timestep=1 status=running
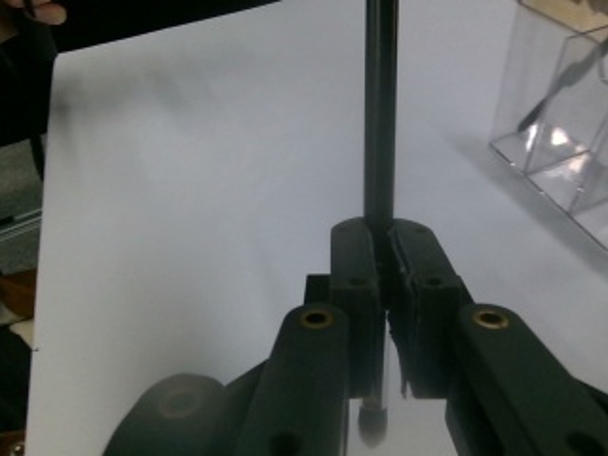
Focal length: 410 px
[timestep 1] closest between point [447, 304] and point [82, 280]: point [447, 304]
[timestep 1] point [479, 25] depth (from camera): 416 millimeters
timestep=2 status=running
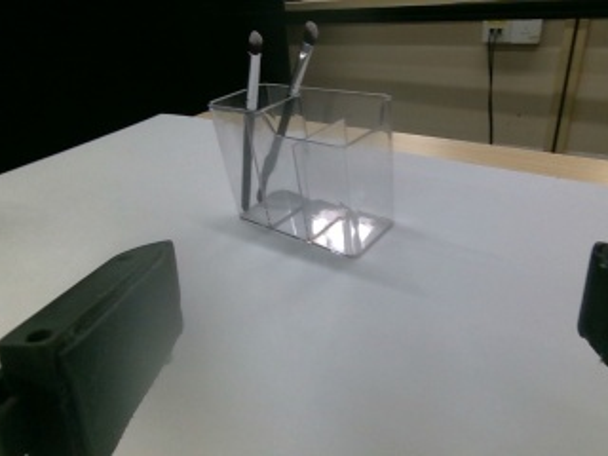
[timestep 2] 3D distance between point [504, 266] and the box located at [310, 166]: 144 millimeters
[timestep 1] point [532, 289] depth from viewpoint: 213 millimeters
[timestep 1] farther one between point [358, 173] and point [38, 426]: point [358, 173]
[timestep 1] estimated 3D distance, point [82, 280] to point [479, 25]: 430 millimeters
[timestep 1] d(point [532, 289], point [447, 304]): 172 millimeters
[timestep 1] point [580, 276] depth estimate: 213 millimeters
